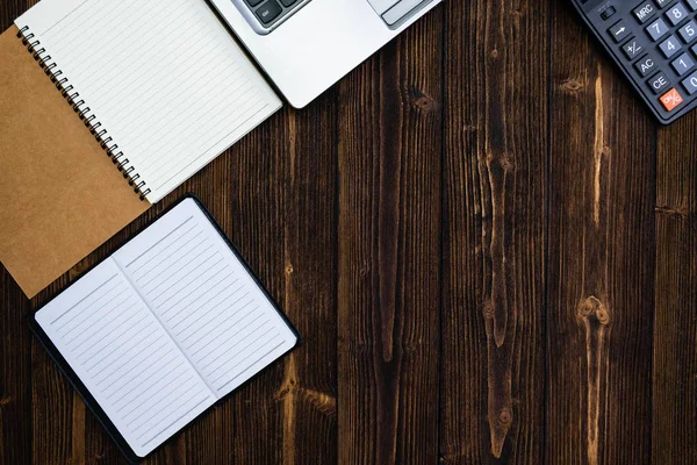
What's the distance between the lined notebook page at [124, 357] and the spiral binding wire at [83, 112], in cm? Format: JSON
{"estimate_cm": 22}
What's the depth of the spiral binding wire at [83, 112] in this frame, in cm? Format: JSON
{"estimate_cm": 89}
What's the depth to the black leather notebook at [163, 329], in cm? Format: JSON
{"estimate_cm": 91}
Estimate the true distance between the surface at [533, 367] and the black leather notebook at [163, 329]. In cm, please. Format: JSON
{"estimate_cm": 33}
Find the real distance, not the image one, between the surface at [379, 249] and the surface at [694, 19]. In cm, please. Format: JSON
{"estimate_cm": 33}
